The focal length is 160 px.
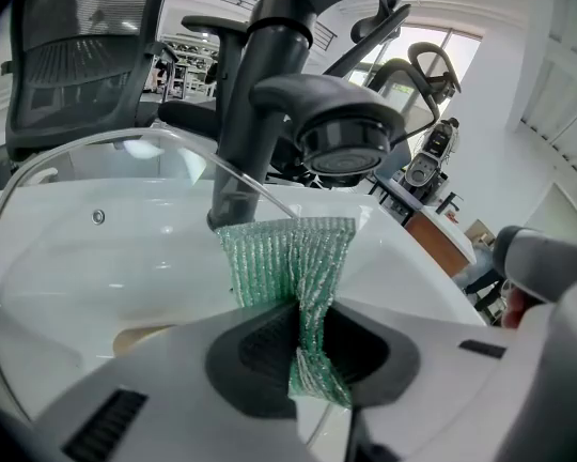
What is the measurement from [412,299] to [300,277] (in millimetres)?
248

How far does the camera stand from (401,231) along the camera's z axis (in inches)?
11.64

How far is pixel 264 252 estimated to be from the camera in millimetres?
100

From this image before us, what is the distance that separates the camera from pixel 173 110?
361mm

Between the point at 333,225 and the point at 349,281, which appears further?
the point at 349,281

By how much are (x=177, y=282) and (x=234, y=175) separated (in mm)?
93

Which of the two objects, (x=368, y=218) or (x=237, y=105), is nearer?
(x=237, y=105)

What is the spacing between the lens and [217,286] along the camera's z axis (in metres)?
0.131

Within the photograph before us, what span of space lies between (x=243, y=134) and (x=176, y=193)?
0.105 m

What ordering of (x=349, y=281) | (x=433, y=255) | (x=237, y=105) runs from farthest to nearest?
1. (x=433, y=255)
2. (x=349, y=281)
3. (x=237, y=105)

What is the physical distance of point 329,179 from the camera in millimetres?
853

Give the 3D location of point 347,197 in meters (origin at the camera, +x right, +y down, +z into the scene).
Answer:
(0.115, -0.065, 0.294)

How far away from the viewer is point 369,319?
0.069 m

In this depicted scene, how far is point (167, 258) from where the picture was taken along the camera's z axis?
0.366 ft

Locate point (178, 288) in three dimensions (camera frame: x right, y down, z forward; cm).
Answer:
(-8.7, 4.6, 11.3)

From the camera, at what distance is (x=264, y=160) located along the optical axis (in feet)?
0.362

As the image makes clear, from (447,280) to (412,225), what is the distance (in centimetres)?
65.3

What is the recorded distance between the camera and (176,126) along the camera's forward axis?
15.67 inches

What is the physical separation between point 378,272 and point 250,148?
0.278 meters

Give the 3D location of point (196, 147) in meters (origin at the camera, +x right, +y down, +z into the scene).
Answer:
(-0.060, -0.052, 0.088)

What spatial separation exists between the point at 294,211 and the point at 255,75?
6.00 inches

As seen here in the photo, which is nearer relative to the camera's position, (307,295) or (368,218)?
(307,295)

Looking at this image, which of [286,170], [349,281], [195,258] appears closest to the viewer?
[195,258]
